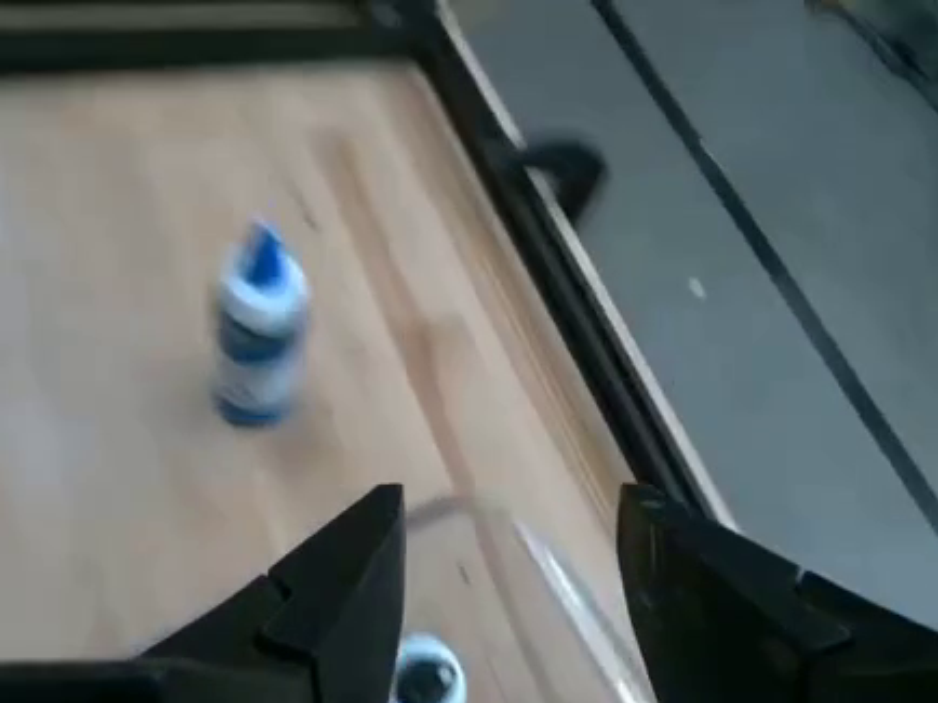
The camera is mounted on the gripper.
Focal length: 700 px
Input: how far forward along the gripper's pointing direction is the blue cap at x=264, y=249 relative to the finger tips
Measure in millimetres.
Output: Something like 139 mm.
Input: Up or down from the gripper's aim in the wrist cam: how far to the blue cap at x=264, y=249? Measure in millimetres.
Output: The blue cap at x=264, y=249 is 18 mm up.
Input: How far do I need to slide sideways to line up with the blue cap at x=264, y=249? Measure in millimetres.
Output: Around 74 mm to the left.
